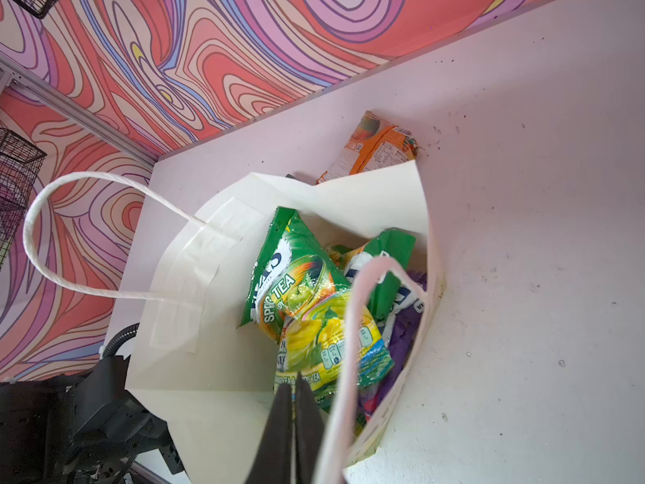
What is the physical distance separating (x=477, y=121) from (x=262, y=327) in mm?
400

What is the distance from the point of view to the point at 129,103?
0.663m

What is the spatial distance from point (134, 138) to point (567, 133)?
99.4cm

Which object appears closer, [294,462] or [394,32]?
[294,462]

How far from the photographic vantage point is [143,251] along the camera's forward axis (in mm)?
701

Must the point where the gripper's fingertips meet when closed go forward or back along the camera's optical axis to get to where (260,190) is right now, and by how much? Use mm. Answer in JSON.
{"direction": "forward", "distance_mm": 135}

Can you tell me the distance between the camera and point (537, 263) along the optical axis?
0.336 meters

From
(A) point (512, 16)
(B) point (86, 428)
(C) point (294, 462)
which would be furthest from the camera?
(A) point (512, 16)

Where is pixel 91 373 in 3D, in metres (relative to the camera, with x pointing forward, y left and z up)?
(0.215, 0.203, -0.108)

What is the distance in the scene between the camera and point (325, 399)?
0.205 metres

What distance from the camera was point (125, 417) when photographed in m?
0.216

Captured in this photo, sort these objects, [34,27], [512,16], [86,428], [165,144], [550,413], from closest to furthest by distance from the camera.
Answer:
[86,428] → [550,413] → [512,16] → [34,27] → [165,144]

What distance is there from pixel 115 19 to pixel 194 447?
704mm

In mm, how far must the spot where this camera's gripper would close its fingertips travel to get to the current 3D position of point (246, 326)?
215

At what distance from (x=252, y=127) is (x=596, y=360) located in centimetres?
67.3

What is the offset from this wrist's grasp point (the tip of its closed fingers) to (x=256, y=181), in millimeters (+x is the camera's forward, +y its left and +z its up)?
(128, 43, 98)

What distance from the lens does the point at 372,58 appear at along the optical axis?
21.44 inches

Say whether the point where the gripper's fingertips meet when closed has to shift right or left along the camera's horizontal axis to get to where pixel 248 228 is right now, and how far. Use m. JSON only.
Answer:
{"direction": "left", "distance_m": 0.059}

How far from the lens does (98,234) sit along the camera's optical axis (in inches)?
28.07

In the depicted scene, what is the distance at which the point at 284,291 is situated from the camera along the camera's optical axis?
23.0cm

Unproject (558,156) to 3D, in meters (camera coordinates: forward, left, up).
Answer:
(0.362, -0.277, 0.096)

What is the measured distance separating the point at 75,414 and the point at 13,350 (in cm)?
61.5

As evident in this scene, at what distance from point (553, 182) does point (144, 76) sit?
2.595ft

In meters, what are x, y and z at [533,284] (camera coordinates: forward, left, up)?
(0.332, -0.229, -0.044)

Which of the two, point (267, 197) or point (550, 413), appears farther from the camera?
point (550, 413)

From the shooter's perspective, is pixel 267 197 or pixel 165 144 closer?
pixel 267 197

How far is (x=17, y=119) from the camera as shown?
0.568 meters
